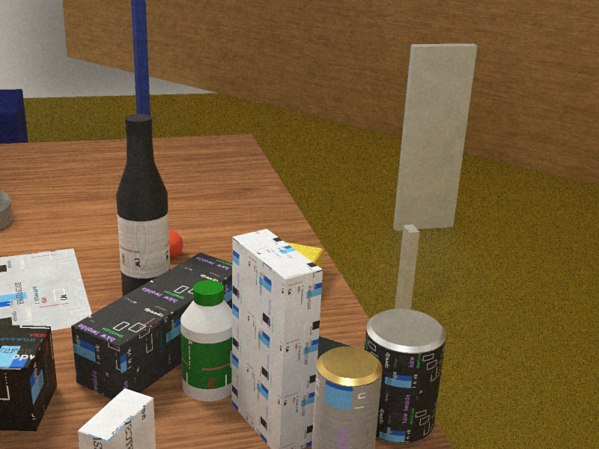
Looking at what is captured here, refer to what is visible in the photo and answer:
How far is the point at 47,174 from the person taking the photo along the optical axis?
52.62 inches

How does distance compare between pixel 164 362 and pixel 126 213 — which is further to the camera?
pixel 126 213

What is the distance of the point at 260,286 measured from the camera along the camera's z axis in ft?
2.200

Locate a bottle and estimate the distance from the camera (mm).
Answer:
(207, 343), 751 mm

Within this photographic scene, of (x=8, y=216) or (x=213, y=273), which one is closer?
(x=213, y=273)

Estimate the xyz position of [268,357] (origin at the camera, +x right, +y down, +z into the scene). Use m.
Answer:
(-0.028, 0.118, 0.685)

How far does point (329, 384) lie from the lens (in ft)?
1.975

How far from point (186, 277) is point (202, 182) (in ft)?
1.572

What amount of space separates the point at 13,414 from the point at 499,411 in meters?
1.728

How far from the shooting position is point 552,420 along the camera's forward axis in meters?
2.162

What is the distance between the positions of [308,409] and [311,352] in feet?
0.204

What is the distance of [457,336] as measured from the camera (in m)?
2.544

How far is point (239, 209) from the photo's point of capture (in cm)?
123.2

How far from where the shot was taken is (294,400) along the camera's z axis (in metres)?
0.689

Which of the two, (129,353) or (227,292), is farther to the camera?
(227,292)

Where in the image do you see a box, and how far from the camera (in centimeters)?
[275, 338], 66.7 centimeters

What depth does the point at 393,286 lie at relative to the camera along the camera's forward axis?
2.842m

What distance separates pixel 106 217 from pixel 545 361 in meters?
1.705

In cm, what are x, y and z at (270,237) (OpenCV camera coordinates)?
(-2.6, 1.2, 70.0)
